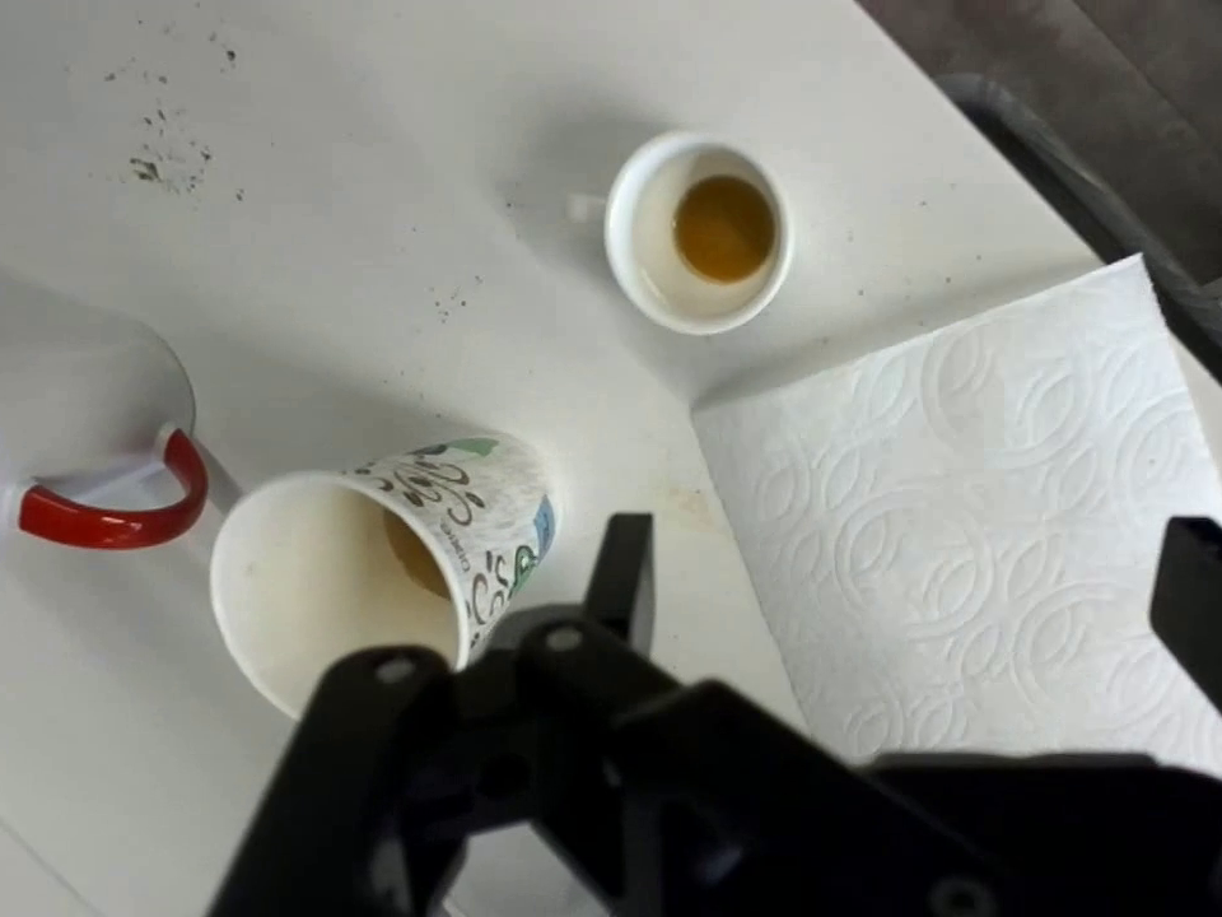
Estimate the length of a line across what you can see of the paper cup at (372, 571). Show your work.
Physical size ≈ 12.0 cm
Opposite edges: (217, 617), (556, 518)
Size in the image = √((556 − 217)² + (617 − 518)²) = 353 px
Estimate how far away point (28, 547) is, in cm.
44.8
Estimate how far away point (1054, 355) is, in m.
0.33
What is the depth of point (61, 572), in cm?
44.8
